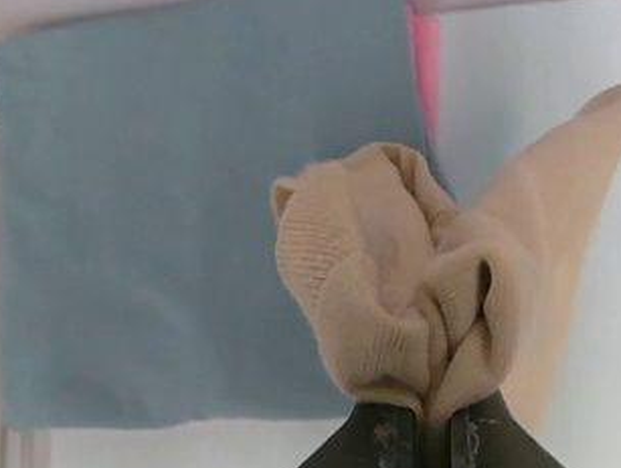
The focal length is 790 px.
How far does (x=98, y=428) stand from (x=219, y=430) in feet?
0.205

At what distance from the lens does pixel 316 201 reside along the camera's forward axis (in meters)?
0.136

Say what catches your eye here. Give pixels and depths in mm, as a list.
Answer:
- tan t-shirt (399, 274): 129 mm
- pink t-shirt (423, 71): 441 mm
- slate-blue t-shirt (176, 213): 438 mm

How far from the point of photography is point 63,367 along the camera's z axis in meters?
0.446

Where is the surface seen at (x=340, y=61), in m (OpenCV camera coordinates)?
(0.017, -0.088, 0.416)

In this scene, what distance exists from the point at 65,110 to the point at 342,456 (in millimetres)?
407

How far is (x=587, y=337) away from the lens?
38.8 centimetres

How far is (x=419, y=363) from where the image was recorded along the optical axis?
0.114 meters

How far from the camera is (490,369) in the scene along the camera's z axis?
0.381 ft

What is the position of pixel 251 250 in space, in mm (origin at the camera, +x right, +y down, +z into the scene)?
(-29, 9, 422)

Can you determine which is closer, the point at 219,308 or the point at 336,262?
the point at 336,262

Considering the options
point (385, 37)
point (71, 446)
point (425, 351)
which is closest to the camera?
point (425, 351)

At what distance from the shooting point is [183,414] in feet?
1.389

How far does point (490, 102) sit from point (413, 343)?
34.3 centimetres

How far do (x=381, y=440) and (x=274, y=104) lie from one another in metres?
0.341

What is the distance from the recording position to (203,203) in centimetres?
43.4

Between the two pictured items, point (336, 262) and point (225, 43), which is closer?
point (336, 262)

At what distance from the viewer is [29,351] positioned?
452mm
